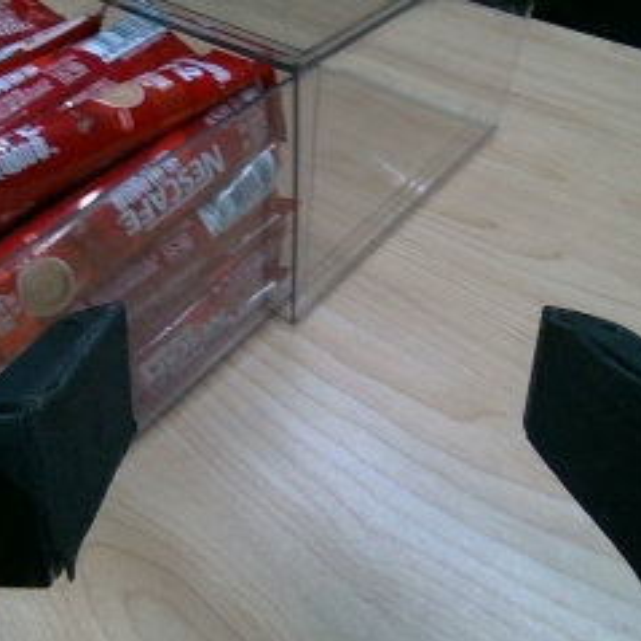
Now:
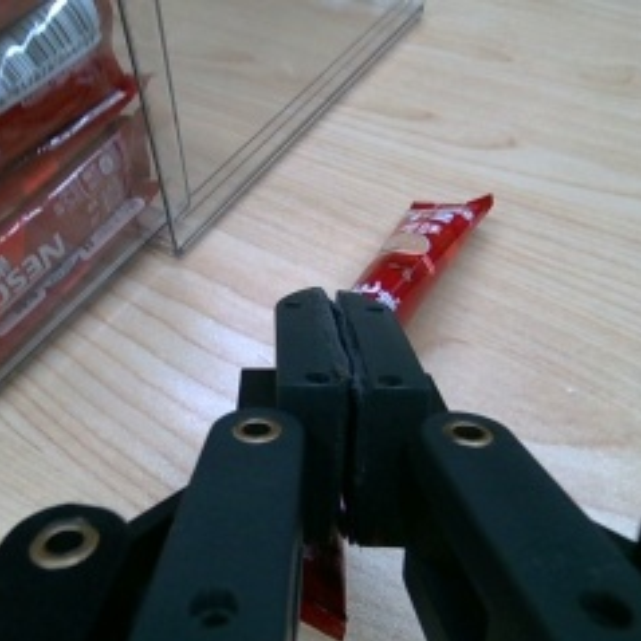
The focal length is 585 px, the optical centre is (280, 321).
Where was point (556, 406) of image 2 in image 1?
hidden
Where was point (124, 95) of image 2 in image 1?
[280, 216]
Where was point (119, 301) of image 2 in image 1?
[247, 354]
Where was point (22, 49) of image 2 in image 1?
[228, 193]
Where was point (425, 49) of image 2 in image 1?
[494, 163]
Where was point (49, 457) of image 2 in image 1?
[200, 464]
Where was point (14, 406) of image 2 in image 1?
[174, 425]
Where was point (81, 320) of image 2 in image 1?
[221, 366]
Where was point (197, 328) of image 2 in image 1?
[305, 381]
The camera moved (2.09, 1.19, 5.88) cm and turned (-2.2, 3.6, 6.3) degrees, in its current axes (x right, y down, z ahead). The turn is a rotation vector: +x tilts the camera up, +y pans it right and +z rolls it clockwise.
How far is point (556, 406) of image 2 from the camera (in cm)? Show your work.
Match in image 1: hidden, so can't triangulate
Estimated depth ≈ 14.6 cm
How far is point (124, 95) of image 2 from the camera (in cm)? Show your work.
Match in image 1: (280, 216)
Lens distortion: small
Corrected for the turn = (280, 216) rotated by (2.2, -3.6, -6.3) degrees = (230, 195)
Shift in x = 230 - 124 = 106 px
Pixels from centre = 230 - 280 = -50 px
Depth = (focal length × move right - pixels from centre × move ahead) / shift = (585 × 2.09 - (-50) × 5.88) / 106 = (1222.65 - (-294)) / 106 = 1516.65 / 106 = 14.3 cm
